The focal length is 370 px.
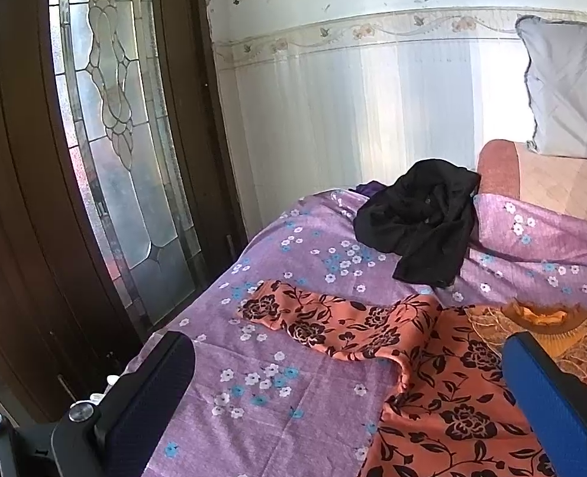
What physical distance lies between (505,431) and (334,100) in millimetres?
1029

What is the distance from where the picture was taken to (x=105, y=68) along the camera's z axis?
81.4cm

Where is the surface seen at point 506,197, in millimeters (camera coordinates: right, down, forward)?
(474, -91, 713)

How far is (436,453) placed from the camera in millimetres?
346

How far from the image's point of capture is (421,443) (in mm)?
364

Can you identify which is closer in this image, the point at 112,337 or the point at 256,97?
the point at 112,337

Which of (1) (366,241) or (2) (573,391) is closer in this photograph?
(2) (573,391)

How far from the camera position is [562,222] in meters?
0.630

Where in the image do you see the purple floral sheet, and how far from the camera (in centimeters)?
(287, 414), 45.9 centimeters

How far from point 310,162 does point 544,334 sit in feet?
3.124

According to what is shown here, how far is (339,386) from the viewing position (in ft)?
1.626

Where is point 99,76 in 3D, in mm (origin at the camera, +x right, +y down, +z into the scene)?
(-536, -421, 805)

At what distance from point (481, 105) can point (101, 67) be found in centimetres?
106.1

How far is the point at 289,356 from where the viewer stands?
1.869 feet

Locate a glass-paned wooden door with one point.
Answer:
[51, 118]

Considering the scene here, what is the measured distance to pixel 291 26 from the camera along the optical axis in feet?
3.457

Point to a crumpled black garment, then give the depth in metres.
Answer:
(421, 225), 0.736 metres

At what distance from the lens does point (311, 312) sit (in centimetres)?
66.3

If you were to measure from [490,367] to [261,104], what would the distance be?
3.652ft

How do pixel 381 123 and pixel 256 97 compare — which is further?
pixel 256 97
